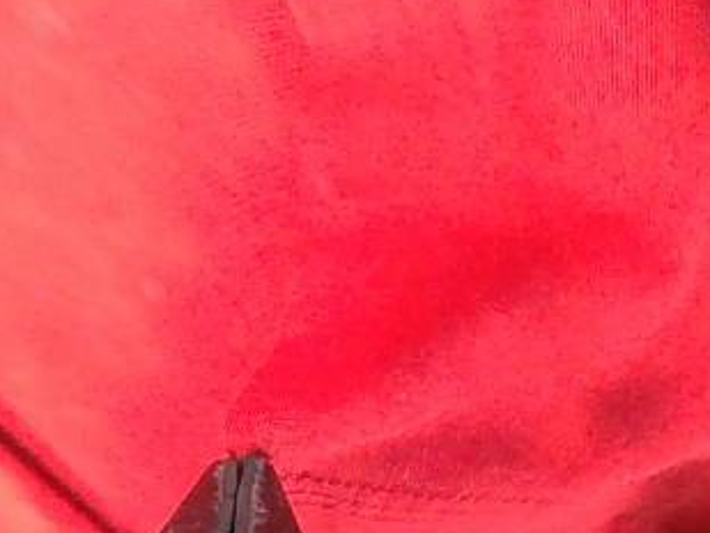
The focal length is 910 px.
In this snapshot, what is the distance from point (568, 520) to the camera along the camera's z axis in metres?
0.20

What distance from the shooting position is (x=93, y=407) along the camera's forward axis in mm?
178

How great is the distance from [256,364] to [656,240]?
82mm

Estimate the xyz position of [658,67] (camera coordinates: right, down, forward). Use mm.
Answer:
(53, -35, 170)

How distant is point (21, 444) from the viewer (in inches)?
6.99

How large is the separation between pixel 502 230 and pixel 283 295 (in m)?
0.04

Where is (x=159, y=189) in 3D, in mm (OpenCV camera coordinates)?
(-37, -14, 169)

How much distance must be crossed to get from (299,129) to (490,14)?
3.9cm

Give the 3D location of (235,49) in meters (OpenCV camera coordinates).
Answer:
(-0.021, -0.038, 0.163)

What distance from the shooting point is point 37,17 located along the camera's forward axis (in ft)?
0.51

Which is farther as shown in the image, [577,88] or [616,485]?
[616,485]

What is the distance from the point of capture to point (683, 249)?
184 millimetres

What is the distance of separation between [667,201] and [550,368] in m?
0.04

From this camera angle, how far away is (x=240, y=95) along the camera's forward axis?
0.17 metres

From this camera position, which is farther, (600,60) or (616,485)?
(616,485)

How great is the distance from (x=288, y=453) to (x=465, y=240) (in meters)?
0.06

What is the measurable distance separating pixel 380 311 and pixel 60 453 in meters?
0.07

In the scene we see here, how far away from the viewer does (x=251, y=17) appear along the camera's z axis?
0.16 meters

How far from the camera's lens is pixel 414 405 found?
18.4cm

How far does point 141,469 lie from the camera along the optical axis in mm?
183
